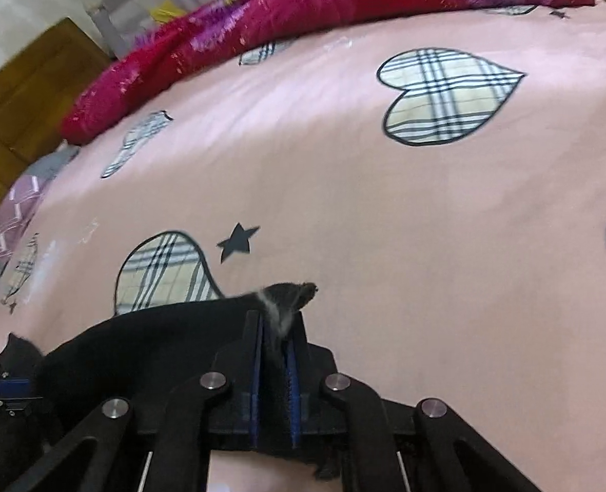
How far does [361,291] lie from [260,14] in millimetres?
580

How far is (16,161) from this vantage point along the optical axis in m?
0.859

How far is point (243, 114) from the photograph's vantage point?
16.63 inches

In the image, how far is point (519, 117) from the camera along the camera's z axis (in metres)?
0.232

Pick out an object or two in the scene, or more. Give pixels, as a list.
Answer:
- greyish hem [287,298]

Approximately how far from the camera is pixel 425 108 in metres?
0.288

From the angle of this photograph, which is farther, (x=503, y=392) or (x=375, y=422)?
(x=503, y=392)

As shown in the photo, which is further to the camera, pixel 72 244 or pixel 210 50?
pixel 210 50

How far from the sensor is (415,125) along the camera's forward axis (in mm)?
280

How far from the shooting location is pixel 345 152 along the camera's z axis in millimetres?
298

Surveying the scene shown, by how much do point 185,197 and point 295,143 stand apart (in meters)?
0.151

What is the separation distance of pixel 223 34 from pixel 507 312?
27.18 inches

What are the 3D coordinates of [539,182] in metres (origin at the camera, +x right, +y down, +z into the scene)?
(0.187, -0.047, 0.194)

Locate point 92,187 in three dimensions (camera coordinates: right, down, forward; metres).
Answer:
(-0.450, -0.126, 0.564)

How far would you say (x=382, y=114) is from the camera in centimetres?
30.8

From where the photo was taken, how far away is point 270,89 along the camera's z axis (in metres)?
0.433

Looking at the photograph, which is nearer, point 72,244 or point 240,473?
point 240,473

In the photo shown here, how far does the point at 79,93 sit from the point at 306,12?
4.310ft
